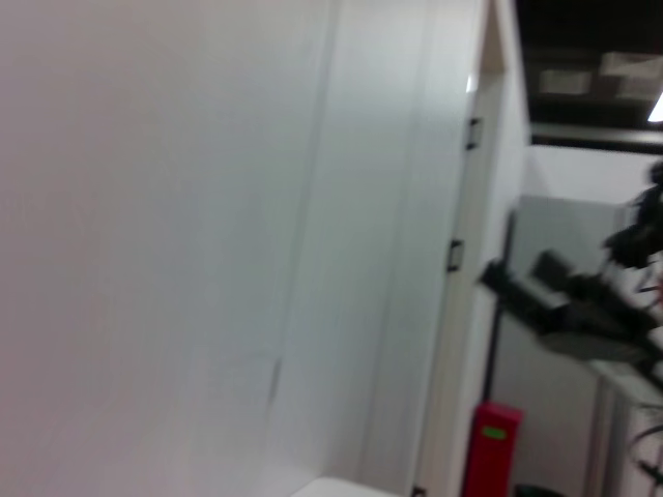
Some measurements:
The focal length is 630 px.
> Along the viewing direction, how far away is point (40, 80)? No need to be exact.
271 mm.
